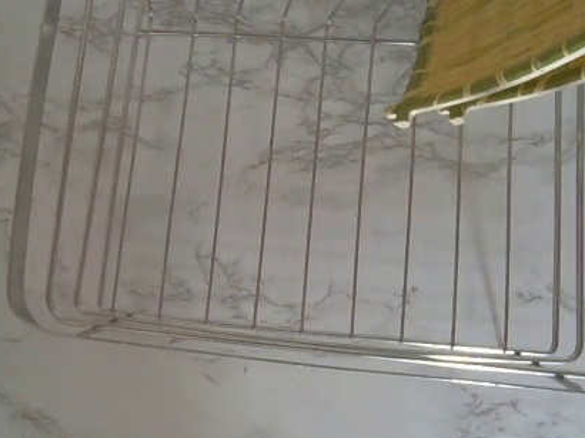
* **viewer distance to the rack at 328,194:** 38.7 cm
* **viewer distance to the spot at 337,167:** 39.1 cm
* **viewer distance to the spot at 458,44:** 34.2 cm
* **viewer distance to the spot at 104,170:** 39.5 cm
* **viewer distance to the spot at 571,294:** 36.9 cm
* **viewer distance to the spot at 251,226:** 38.3 cm
